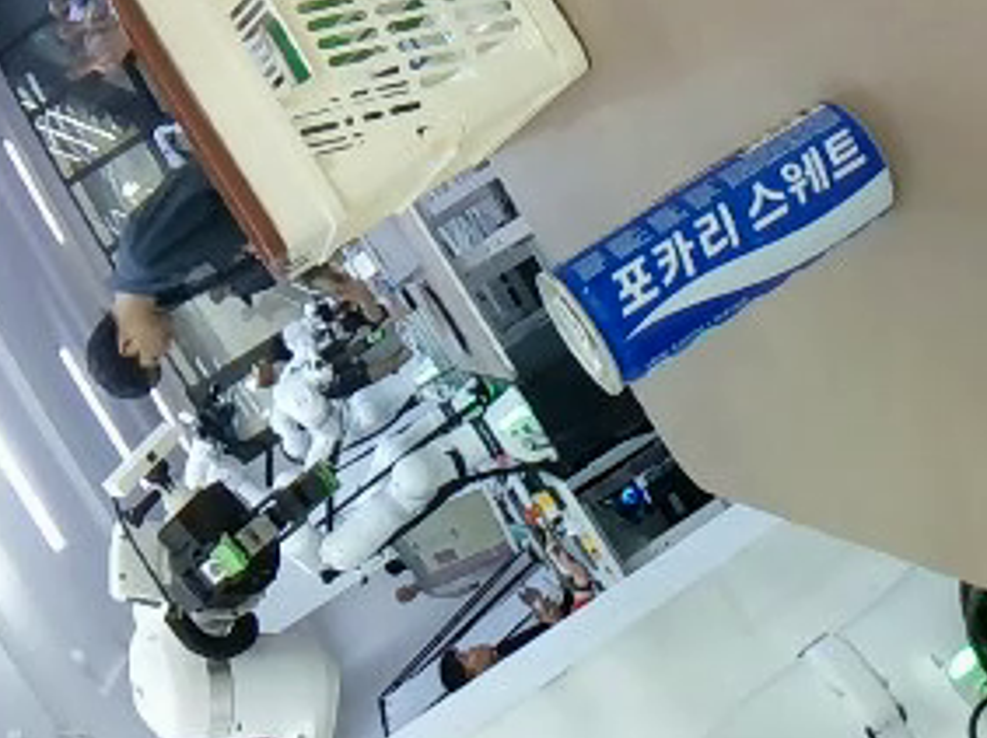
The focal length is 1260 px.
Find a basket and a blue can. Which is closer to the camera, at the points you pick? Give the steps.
Basket: at (341, 19), depth ≈ 63.5 cm
Blue can: at (785, 201), depth ≈ 45.7 cm
Depths: 45.7 < 63.5
Closer: blue can
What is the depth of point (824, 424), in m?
0.71
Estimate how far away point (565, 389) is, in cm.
321.5
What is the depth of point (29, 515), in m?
5.34
